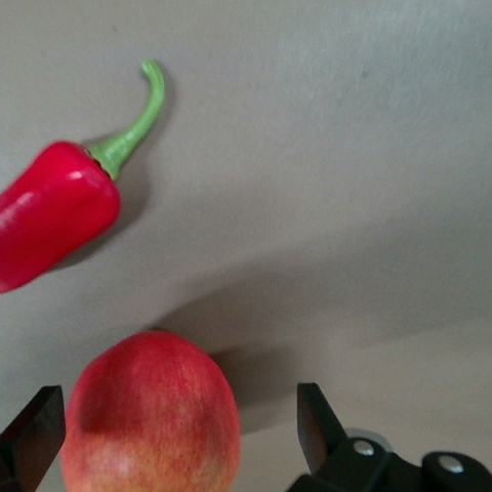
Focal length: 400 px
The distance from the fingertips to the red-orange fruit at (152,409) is 2 centimeters.
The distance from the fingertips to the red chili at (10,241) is 9 centimeters.
